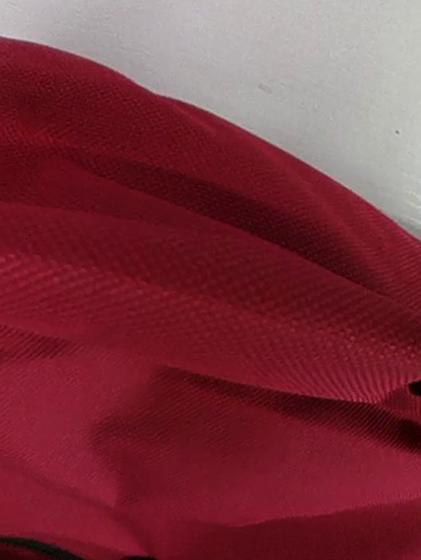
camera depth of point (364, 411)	4.6 inches.
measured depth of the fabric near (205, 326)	3.1 inches.
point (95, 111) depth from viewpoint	4.3 inches.
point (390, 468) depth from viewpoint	4.9 inches.
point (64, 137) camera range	4.2 inches.
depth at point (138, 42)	5.4 inches.
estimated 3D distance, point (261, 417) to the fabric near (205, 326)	2.2 inches.
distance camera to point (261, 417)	4.9 inches.
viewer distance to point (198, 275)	3.0 inches.
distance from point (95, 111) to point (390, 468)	5.1 inches.
